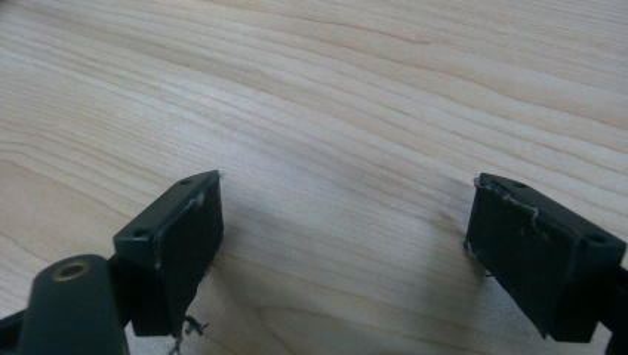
Q1. Out of pixel (575, 76) and pixel (74, 234), which one is the farther away?
(a) pixel (74, 234) (b) pixel (575, 76)
A1. (b) pixel (575, 76)

Q2. Out of pixel (239, 113) and pixel (547, 302), which one is the farther away?
(a) pixel (239, 113) (b) pixel (547, 302)
A2. (a) pixel (239, 113)

Q3. Out of pixel (191, 51) and pixel (131, 182), which one is the farther away?
(a) pixel (191, 51) (b) pixel (131, 182)
A3. (a) pixel (191, 51)

Q4. If I'm looking through this camera, how far away is pixel (320, 150)?
(a) 7.7 cm (b) 11.7 cm
A4. (b) 11.7 cm

